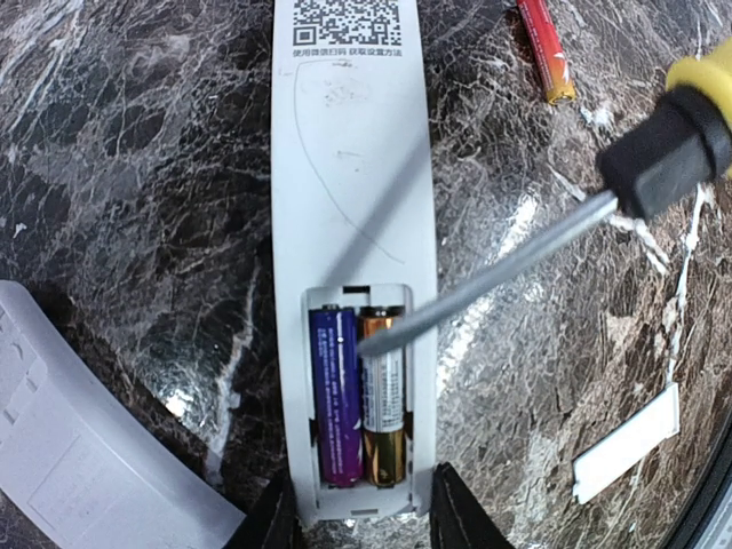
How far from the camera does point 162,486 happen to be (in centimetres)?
8.1

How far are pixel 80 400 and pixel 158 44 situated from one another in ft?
0.338

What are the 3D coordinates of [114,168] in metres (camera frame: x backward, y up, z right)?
(-0.093, 0.030, -0.068)

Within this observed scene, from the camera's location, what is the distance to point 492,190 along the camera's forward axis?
11.1 cm

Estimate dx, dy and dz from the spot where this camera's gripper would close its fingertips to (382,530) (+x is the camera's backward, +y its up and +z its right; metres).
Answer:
(-0.015, -0.027, 0.006)

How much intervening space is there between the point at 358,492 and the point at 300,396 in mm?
30

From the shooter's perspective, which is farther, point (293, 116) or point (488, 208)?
point (488, 208)

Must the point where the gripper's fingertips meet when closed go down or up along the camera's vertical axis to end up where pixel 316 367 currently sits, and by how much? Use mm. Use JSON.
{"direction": "up", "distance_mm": 34}

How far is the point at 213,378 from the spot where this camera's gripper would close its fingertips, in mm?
49

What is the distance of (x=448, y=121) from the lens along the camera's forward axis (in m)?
0.108

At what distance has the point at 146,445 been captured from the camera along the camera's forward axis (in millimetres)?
87

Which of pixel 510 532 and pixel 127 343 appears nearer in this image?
pixel 127 343

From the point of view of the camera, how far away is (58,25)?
0.286 ft

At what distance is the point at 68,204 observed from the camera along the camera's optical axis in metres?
0.091

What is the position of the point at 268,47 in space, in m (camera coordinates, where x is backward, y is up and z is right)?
(-0.100, 0.067, -0.026)

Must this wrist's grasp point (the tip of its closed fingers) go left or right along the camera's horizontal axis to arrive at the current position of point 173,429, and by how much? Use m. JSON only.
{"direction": "left", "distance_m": 0.054}

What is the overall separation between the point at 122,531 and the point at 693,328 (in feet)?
0.737

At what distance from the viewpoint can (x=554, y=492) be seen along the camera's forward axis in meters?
0.118

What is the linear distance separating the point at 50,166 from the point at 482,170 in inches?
5.14

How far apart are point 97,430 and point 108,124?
84mm

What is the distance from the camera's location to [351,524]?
10.6 cm

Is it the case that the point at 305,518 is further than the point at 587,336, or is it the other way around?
the point at 587,336

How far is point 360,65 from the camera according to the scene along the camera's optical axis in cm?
7.9

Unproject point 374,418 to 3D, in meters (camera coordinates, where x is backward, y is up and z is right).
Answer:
(-0.085, -0.032, 0.004)

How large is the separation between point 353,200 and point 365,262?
1.3 cm
